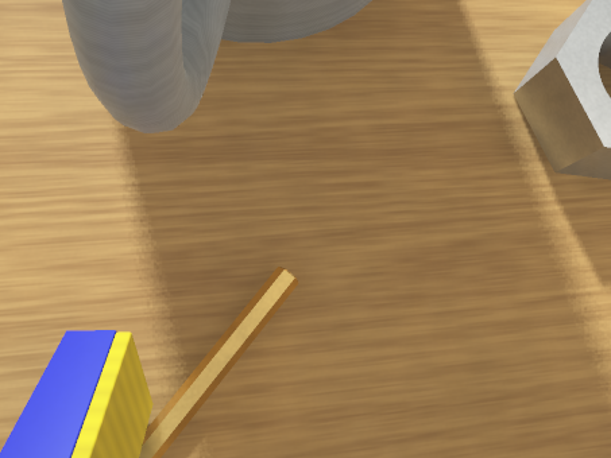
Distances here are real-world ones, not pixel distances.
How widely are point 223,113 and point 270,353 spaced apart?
4.6 centimetres

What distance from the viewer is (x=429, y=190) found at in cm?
12.2

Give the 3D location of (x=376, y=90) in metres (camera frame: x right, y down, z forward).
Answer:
(0.014, -0.028, 0.125)

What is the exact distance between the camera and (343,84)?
124 millimetres

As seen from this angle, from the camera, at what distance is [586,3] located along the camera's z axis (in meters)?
0.119

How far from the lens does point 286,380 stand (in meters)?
0.111

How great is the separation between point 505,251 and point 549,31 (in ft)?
0.164

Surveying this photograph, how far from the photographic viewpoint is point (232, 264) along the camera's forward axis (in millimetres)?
114

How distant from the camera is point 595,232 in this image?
0.412 ft

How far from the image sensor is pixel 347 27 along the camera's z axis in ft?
0.415

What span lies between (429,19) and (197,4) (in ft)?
0.186

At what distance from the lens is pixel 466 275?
0.120 meters

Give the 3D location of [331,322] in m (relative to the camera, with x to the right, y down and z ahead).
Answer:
(0.005, 0.017, 0.114)
